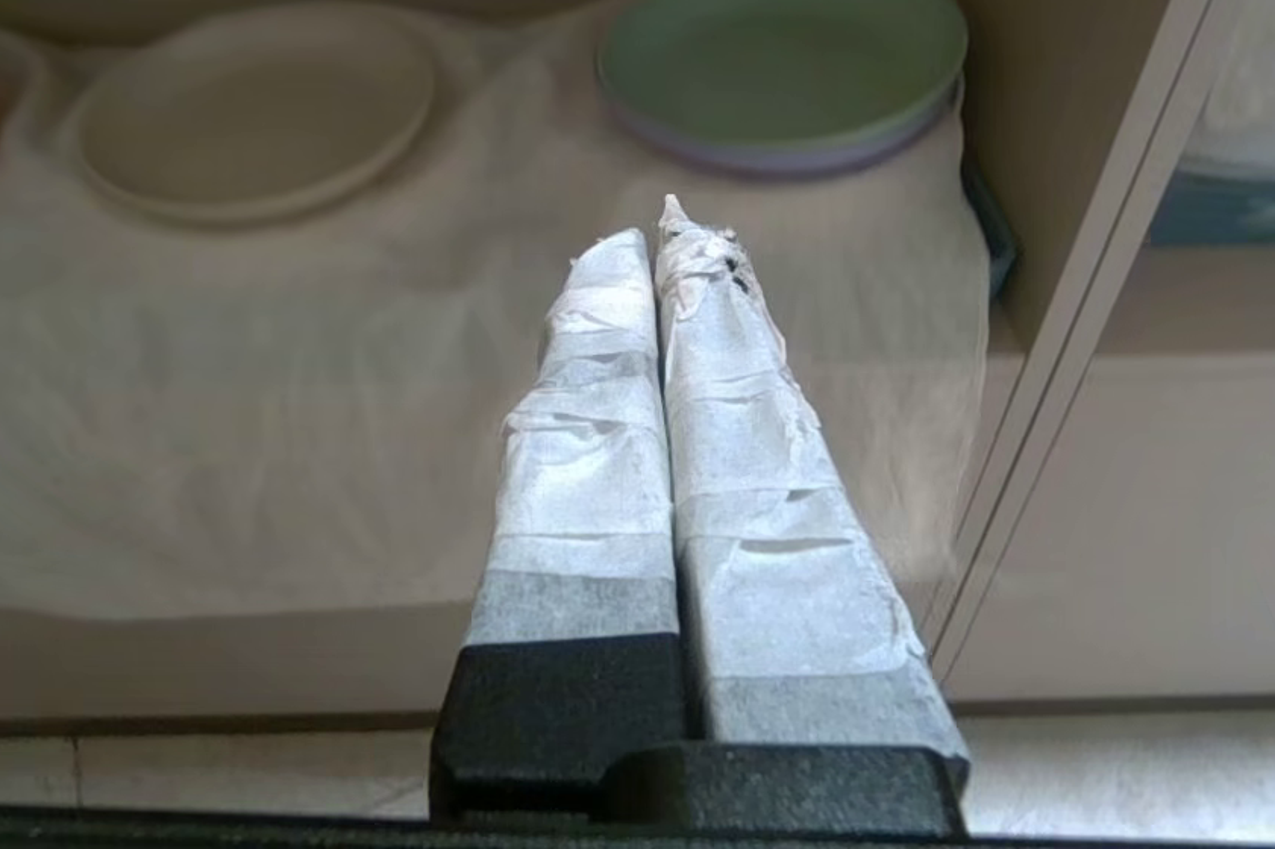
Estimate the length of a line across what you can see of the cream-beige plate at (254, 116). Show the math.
Real size ≈ 20.0 cm
Edge pixels: (76, 146), (434, 86)
Apparent size = sqrt((434 - 76)^2 + (146 - 86)^2) = 363 px
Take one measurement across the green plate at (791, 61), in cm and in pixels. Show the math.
Real size ≈ 19.1 cm
Edge pixels: (598, 61), (961, 61)
Apparent size = 961 - 598 = 363 px
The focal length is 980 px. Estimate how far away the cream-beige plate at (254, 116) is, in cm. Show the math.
Distance from the camera = focal length * real size / apparent size = 980 * 20.0 / 363 = 54.0 cm
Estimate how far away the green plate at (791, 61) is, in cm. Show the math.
Distance from the camera = focal length * real size / apparent size = 980 * 19.1 / 363 = 51.6 cm
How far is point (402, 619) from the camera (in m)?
0.644
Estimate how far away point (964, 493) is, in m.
0.562
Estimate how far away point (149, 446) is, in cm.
51.5
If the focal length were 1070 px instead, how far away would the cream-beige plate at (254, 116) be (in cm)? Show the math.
Distance from the camera = focal length * real size / apparent size = 1070 * 20.0 / 363 = 59.0 cm
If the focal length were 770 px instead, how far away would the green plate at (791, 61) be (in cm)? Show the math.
Distance from the camera = focal length * real size / apparent size = 770 * 19.1 / 363 = 40.5 cm
